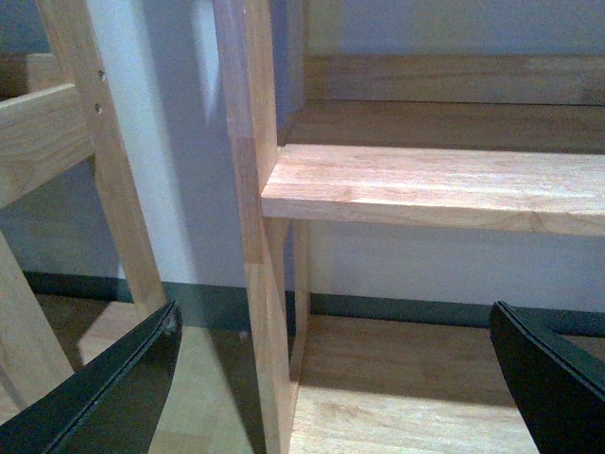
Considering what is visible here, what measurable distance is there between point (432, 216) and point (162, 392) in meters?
0.210

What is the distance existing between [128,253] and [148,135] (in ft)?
0.613

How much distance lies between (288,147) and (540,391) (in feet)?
0.975

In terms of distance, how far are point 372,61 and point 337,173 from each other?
0.248 meters

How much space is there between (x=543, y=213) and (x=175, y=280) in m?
0.634

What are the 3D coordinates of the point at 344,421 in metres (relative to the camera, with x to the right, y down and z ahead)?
(0.060, 0.274, 0.540)

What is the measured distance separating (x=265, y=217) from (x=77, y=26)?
379mm

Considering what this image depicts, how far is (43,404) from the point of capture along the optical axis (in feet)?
0.213

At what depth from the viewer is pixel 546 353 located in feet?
0.257

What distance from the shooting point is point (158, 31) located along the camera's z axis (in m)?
0.485

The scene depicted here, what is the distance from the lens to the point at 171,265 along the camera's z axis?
0.698 meters

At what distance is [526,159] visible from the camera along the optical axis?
317mm

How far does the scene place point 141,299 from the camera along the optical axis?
25.58 inches

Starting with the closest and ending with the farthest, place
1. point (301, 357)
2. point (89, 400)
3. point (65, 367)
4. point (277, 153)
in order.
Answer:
point (89, 400), point (277, 153), point (65, 367), point (301, 357)

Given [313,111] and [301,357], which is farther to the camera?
[301,357]

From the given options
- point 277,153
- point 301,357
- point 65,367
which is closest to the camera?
point 277,153

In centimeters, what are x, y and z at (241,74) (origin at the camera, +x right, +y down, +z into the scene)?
(-3.6, -9.3, 22.2)

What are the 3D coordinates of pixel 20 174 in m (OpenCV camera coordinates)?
(-0.293, -0.059, 0.387)

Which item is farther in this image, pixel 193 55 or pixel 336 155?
pixel 193 55

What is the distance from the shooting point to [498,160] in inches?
12.43

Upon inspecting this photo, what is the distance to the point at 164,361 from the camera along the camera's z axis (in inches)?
3.47

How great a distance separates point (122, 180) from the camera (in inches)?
21.74

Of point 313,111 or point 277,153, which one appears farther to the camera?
point 313,111
